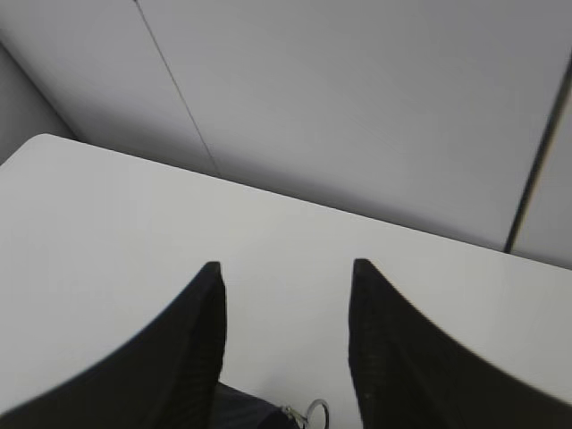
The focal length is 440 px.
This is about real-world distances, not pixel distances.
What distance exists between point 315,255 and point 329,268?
2.4 centimetres

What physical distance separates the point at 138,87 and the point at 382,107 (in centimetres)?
35.1

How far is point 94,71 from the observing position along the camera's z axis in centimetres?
60.9

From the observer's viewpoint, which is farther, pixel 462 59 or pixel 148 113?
pixel 148 113

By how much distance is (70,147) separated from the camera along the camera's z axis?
703 mm

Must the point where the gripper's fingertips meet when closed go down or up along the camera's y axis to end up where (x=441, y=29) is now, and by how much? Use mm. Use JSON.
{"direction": "up", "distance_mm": 140}

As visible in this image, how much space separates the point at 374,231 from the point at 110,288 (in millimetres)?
320

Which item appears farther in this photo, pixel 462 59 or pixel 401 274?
pixel 401 274

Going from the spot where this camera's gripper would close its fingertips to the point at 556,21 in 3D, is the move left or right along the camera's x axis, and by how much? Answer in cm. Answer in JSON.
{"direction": "right", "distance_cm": 15.8}

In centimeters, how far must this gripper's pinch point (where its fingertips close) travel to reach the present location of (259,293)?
37.0

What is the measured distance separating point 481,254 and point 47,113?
0.773m

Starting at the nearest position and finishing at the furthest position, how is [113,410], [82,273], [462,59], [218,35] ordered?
[113,410] → [462,59] → [218,35] → [82,273]

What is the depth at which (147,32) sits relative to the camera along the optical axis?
1.558 feet

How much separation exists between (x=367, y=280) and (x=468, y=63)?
10.24 inches

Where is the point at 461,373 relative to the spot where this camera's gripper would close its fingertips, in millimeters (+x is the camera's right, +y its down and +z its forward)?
(28, 2, -52)

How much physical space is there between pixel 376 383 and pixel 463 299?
38.0 centimetres

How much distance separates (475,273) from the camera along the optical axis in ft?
1.458

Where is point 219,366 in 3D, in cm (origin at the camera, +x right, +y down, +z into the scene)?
(-1.7, 4.3, 11.2)

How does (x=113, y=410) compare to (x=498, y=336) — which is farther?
(x=498, y=336)

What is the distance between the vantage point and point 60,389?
6.5 cm

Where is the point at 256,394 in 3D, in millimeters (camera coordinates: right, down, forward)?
(-30, 187, 421)

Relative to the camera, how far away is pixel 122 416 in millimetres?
57

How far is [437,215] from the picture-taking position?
0.480 metres

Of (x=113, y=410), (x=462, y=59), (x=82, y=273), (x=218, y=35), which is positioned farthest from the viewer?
(x=82, y=273)

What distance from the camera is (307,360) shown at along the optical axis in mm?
429

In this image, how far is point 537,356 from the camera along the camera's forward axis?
0.389m

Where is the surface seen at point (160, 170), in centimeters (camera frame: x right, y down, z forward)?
(-18.3, -4.0, 63.0)
